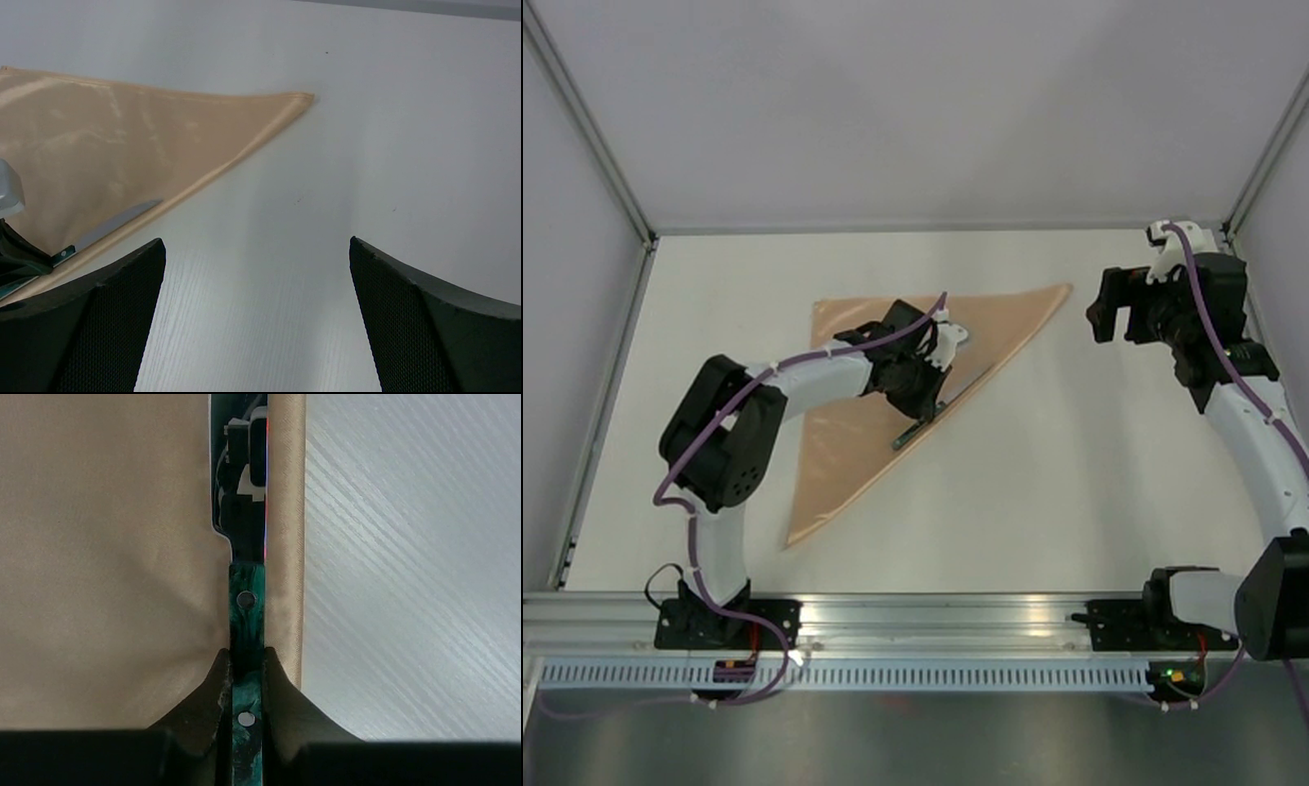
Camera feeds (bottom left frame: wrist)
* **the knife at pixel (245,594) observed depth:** 13.4 cm.
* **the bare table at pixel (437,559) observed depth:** 16.2 cm.
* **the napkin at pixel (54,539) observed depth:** 13.1 cm.
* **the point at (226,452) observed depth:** 12.3 cm.
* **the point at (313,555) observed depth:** 15.1 cm.
